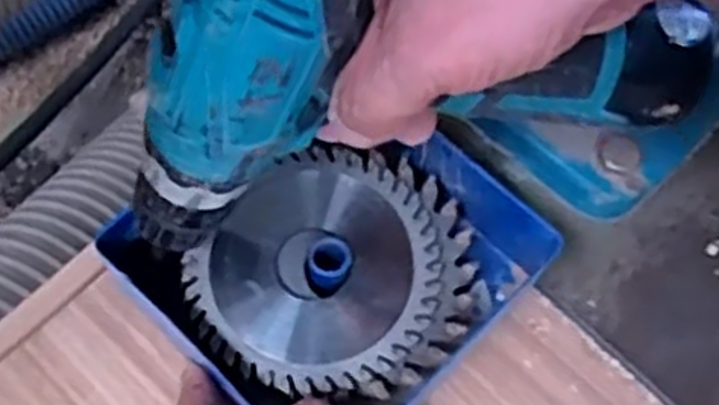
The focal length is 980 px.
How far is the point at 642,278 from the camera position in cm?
48.4

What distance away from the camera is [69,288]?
18.19 inches

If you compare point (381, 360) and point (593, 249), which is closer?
point (381, 360)

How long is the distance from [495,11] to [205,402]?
0.211 m

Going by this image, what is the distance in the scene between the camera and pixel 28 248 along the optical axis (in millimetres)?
566

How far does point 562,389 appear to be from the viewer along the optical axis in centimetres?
46.5

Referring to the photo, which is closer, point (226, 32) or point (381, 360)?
point (226, 32)

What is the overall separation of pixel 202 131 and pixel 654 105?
0.532ft

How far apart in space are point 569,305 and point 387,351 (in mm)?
104

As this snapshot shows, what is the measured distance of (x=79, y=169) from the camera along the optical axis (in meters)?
0.611

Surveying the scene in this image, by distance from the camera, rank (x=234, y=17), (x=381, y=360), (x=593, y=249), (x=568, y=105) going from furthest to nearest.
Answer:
(x=593, y=249)
(x=381, y=360)
(x=568, y=105)
(x=234, y=17)

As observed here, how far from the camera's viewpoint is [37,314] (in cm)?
45.6

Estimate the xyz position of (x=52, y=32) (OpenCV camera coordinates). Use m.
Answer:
(-0.419, -0.232, 1.342)

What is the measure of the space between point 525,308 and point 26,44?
40.79 inches

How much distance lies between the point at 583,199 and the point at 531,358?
84mm

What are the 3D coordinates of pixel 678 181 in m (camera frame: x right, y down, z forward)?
(0.165, -0.011, 0.505)

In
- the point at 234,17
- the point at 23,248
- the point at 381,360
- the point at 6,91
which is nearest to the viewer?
the point at 234,17

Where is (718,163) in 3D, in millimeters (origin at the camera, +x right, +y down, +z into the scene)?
(188, -21, 515)

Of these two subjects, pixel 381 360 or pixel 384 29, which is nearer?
pixel 384 29

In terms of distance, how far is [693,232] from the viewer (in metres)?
0.497

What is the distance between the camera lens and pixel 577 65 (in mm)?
337

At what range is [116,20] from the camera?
134.9cm

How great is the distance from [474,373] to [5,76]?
103.1 cm
